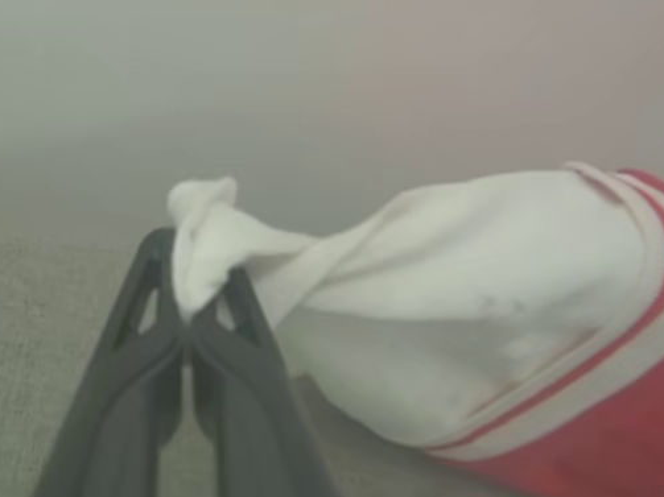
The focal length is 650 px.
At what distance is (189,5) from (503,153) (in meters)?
0.19

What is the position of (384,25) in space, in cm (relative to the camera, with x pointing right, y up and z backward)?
(2.5, 10.7, -31.1)

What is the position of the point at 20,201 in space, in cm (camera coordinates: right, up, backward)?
(-18.6, 2.8, -36.1)

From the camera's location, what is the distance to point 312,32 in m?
0.31

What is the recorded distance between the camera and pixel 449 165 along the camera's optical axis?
37.4 centimetres

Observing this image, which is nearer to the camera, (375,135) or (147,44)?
(147,44)

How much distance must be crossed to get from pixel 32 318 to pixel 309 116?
0.19 m

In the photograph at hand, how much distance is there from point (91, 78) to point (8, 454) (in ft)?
0.70

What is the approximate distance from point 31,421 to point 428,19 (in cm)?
24.7

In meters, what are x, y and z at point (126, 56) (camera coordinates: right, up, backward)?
(-0.103, 0.097, -0.307)

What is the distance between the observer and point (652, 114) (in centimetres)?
36.1

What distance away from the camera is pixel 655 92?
1.154 ft

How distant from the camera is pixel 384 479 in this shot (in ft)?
0.65

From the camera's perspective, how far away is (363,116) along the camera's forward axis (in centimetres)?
34.5

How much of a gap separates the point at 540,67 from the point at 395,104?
7.1cm

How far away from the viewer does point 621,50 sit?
0.33m

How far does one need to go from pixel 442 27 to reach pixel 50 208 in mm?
241

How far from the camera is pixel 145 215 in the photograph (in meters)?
0.38

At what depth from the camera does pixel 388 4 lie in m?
0.30
